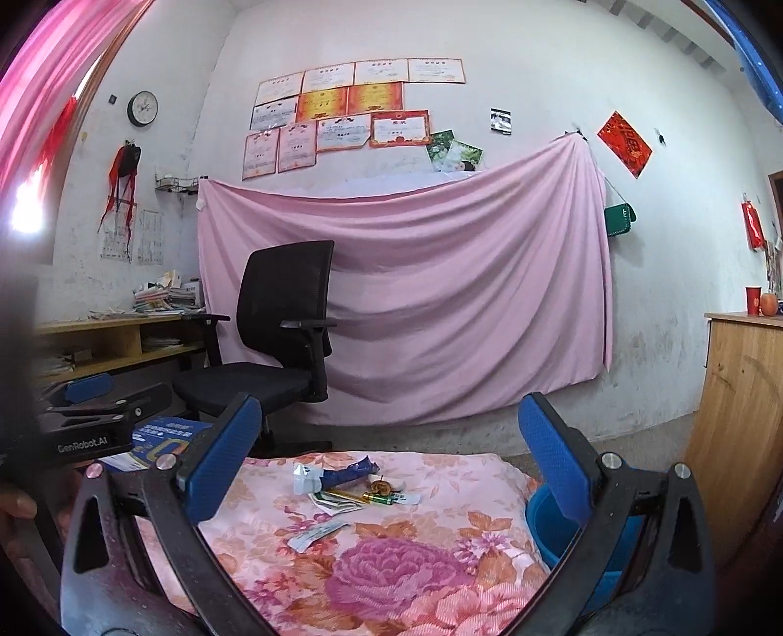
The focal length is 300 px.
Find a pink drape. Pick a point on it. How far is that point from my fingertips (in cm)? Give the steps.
Where the fingertips would meet: at (388, 394), depth ≈ 12.9 cm
Pink drape: at (471, 292), depth ≈ 110.5 cm
Ahead = object depth - fingertip depth = 110.5 - 12.9 = 97.6 cm
Right of the fingertips ≈ 32.1 cm
Down from the fingertips ≈ -10.8 cm
Distance = sqrt(ahead^2 + right^2 + down^2) = sqrt(97.6^2 + 32.1^2 + (-10.8)^2) = 103.3 cm
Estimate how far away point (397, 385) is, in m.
1.14
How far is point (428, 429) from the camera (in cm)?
119.7
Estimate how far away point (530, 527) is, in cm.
28.3
